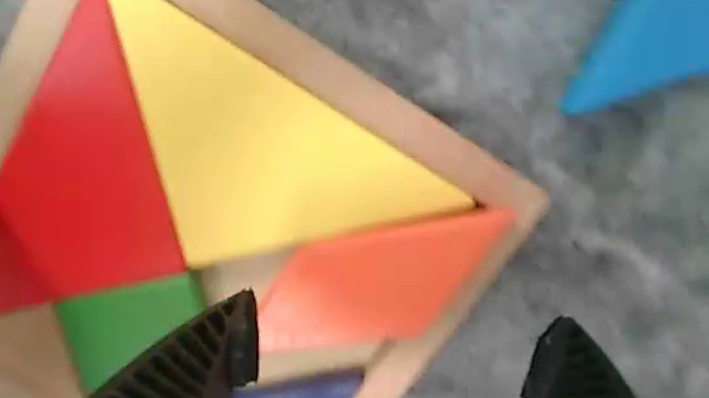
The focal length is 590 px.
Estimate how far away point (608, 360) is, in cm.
10.5
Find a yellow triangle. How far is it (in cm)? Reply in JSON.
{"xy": [268, 142], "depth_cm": 14.2}
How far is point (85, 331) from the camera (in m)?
0.158
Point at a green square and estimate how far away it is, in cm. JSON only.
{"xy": [125, 318], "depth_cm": 15.7}
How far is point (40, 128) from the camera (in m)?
0.144
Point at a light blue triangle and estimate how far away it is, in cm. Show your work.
Location: (644, 38)
Endpoints: (601, 30), (681, 78)
Apparent size = sqrt((681 - 601)^2 + (78 - 30)^2) = 93 px
Real size ≈ 2.1 cm
Distance = focal length * real size / apparent size = 590 * 2.1 / 93 = 13.3 cm
